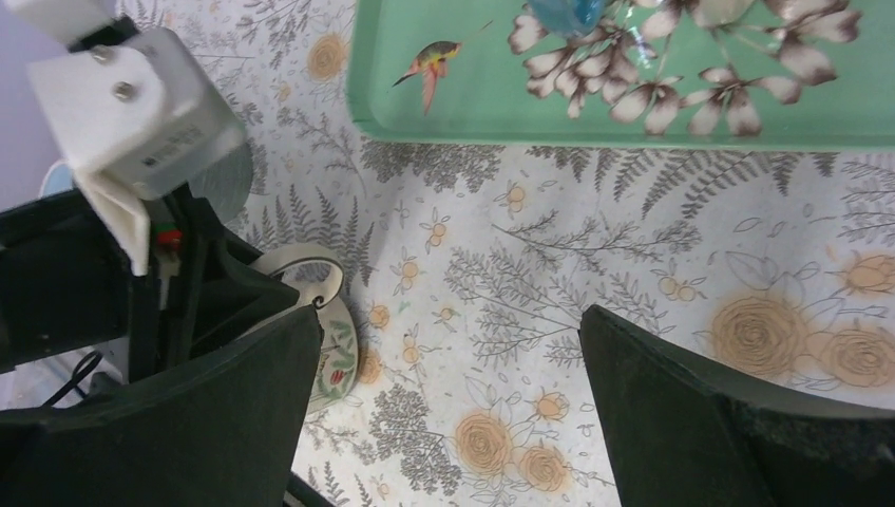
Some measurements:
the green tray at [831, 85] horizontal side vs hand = Right
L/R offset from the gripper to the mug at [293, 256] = Left 9 centimeters
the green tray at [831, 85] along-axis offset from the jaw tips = 12 centimeters
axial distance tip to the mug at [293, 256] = 9 centimeters
